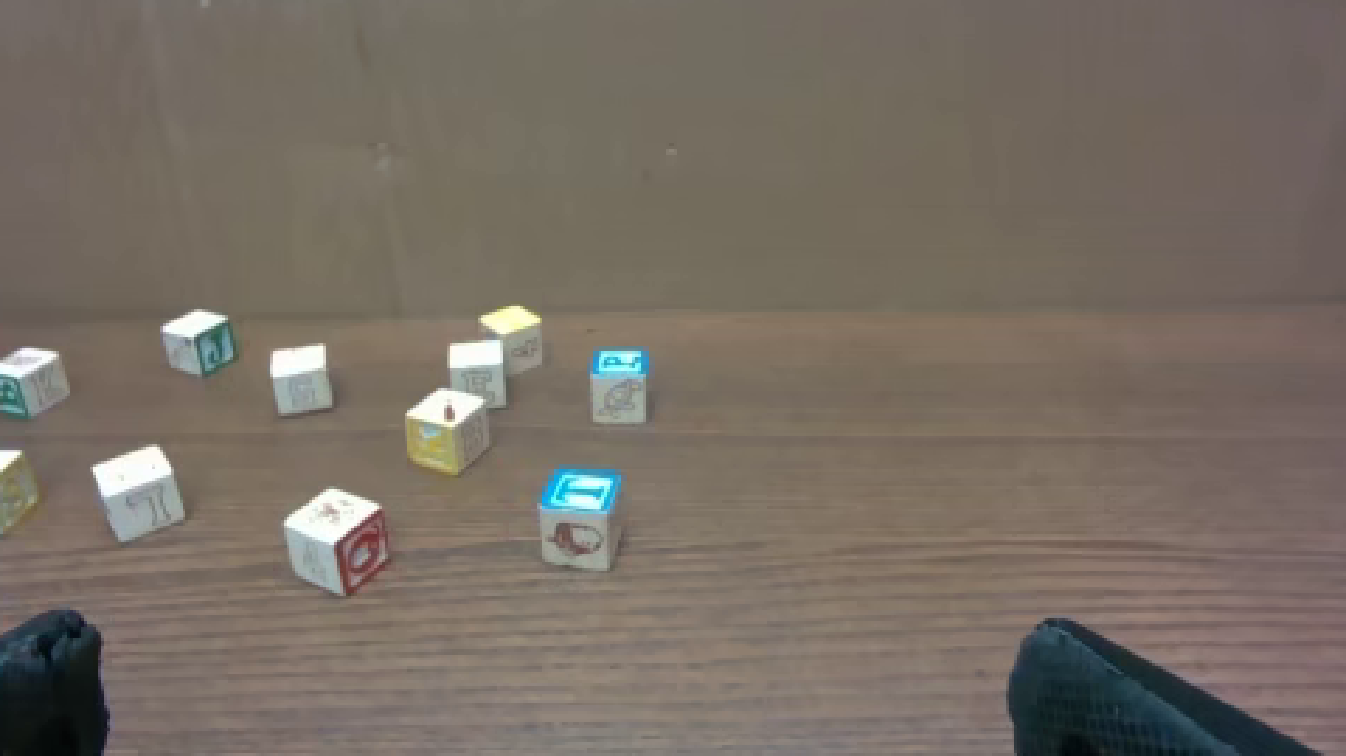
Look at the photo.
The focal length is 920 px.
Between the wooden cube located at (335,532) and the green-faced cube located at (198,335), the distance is 25 cm.
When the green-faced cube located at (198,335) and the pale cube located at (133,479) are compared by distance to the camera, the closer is the pale cube.
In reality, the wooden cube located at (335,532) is 5 cm wide.
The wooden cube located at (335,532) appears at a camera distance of 38 cm.
